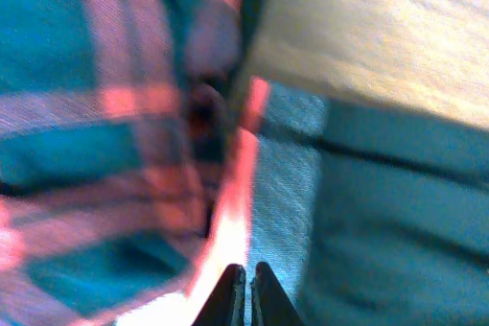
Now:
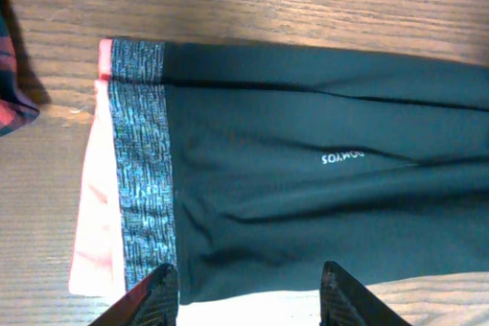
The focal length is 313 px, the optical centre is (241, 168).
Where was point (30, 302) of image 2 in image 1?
out of view
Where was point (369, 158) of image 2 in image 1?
out of view
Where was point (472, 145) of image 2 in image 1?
out of view
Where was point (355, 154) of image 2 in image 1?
out of view
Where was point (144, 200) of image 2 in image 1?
out of view
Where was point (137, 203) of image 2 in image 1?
out of view
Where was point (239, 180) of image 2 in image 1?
out of view
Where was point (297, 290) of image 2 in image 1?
out of view
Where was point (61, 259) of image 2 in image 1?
out of view
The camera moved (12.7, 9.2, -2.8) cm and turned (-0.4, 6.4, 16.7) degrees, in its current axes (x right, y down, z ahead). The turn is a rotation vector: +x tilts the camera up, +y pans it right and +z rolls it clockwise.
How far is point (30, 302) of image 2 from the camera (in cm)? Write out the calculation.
In image 1: out of view, so can't triangulate
Estimated depth ≈ 22.9 cm
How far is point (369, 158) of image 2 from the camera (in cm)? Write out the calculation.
In image 1: out of view, so can't triangulate
Estimated depth ≈ 26.5 cm
